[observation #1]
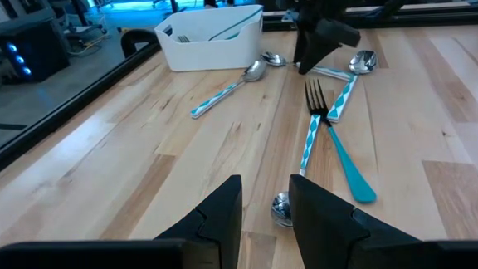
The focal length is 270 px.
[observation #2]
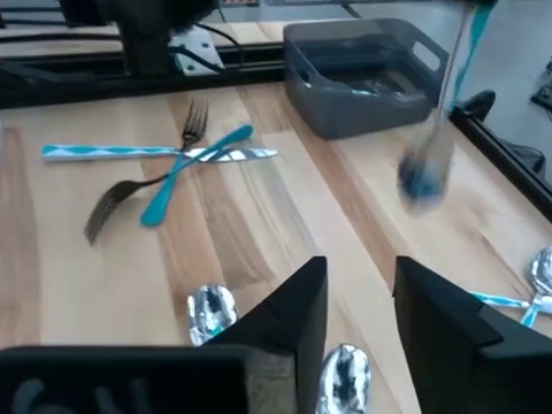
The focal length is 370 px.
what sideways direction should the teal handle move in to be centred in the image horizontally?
right

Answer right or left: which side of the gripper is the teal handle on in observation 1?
right

